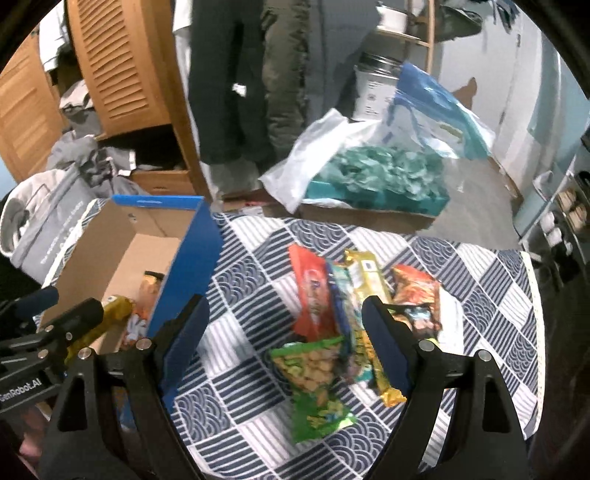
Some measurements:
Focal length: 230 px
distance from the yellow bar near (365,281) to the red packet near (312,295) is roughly 0.073 m
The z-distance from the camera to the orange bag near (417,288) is 0.267 m.
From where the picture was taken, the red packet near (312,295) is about 0.263 m away.
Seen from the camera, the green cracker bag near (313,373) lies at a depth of 0.198 m.
